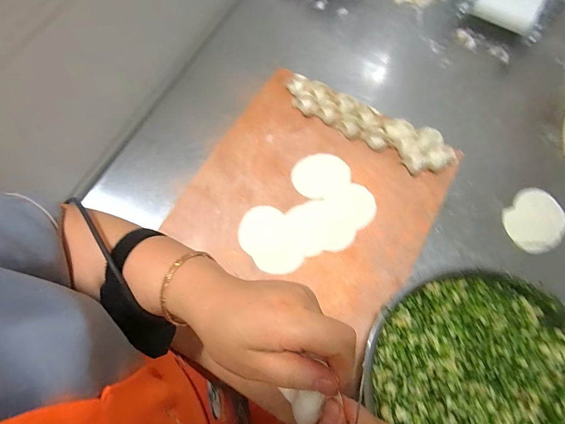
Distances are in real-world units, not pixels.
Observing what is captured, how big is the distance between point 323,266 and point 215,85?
379mm

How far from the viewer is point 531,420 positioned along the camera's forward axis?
0.372 metres

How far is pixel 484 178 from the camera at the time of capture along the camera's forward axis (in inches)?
21.13

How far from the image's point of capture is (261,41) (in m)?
0.599

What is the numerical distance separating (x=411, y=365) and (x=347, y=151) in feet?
1.063

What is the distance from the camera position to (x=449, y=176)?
50.8cm

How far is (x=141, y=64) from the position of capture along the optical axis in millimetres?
497

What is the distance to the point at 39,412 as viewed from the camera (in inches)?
6.79

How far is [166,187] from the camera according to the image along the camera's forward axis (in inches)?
19.90

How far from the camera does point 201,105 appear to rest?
56.1cm

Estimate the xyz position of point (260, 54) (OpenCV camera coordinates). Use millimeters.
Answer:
(-42, -296, 590)

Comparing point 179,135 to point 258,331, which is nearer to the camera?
point 258,331

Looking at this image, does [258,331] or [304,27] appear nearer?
[258,331]

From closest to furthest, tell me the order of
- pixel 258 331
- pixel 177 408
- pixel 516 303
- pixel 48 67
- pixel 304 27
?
pixel 258 331 → pixel 177 408 → pixel 516 303 → pixel 48 67 → pixel 304 27

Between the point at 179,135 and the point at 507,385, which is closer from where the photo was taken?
the point at 507,385

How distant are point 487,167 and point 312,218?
32.2 cm

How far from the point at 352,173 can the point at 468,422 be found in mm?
355

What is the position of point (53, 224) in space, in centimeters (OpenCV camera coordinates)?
(-20.7, 1.1, 28.3)

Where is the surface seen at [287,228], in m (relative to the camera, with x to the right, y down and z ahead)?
(0.008, 0.025, 0.475)

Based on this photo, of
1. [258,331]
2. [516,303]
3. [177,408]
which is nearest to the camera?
[258,331]

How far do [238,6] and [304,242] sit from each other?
50.3cm

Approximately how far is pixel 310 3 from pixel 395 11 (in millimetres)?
171

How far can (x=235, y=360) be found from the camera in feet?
0.692
